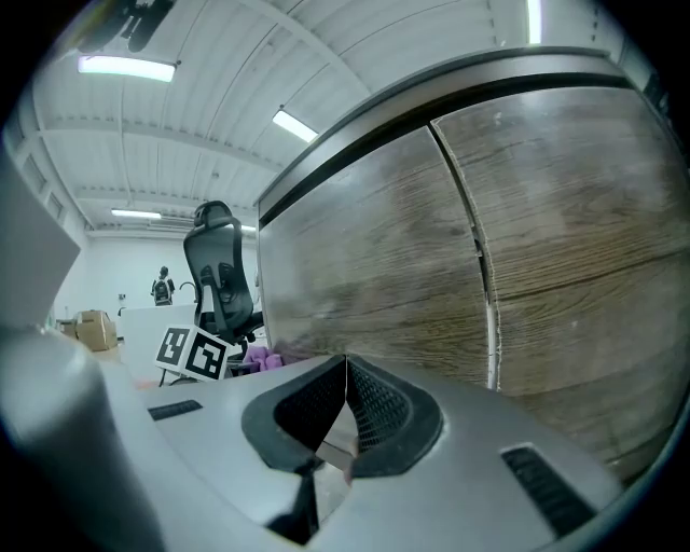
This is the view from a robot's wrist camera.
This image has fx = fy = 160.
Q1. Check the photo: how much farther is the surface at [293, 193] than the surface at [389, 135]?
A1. Approx. 112 millimetres.

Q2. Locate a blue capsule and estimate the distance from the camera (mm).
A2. No blue capsule in this image.

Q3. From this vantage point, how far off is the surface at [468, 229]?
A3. Approx. 123 millimetres.

